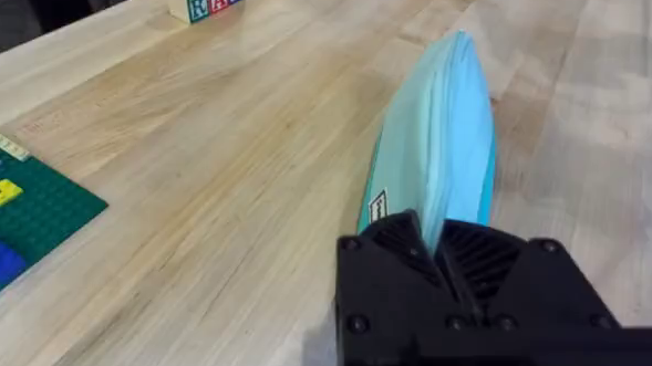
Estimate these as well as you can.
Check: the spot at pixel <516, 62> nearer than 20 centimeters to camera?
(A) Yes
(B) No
(B)
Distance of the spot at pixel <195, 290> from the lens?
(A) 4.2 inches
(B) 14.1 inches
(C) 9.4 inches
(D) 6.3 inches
(C)
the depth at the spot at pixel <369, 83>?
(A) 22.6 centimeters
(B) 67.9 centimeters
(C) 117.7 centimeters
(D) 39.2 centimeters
(D)
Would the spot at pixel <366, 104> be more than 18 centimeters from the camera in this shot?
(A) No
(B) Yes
(B)
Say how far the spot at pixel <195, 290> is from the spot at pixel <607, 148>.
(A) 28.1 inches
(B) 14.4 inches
(B)
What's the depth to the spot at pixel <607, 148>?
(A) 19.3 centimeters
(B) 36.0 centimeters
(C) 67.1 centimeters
(B)
